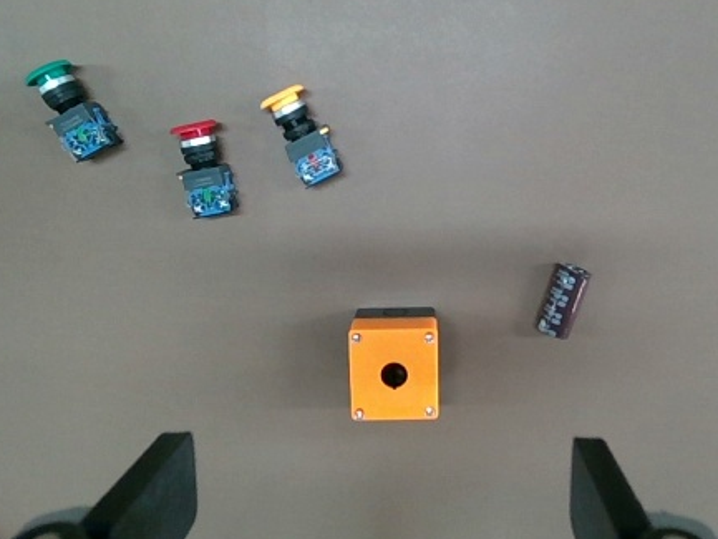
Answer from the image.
would 70 cm of forward travel leave the gripper short of the red-capped button at [204, 126]
Answer: no
Looking at the image, does the red-capped button at [204, 126] sit to the right of the end effector?
Answer: no
How far are the pincers' tips from the orange box at [392, 342] (cm)?
Answer: approximately 35.8 cm
gripper cam: up or down to line up with the red-capped button at [204, 126]?
Answer: up
